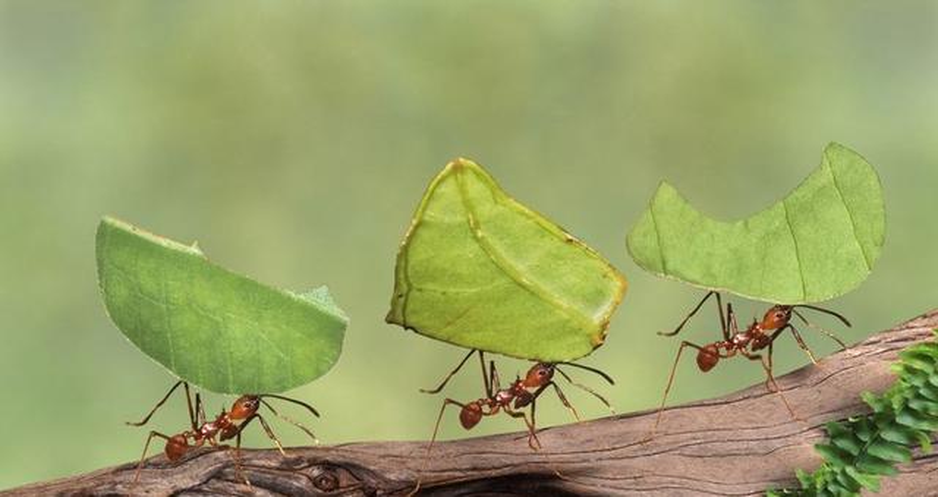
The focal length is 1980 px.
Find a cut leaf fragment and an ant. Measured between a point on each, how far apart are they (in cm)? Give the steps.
Cut leaf fragment: pixel (774, 238), depth ≈ 14.5 cm
Ant: pixel (748, 342), depth ≈ 14.7 cm
Offset in the image plane ≈ 0.8 cm
Depth offset = 14.7 - 14.5 = 0.2 cm
Straight-line distance = sqrt(offset in the image plane^2 + depth offset^2) = sqrt(0.8^2 + 0.2^2) = 0.8 cm
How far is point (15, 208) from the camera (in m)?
0.184
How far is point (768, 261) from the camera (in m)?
0.144
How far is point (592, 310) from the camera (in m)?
0.135
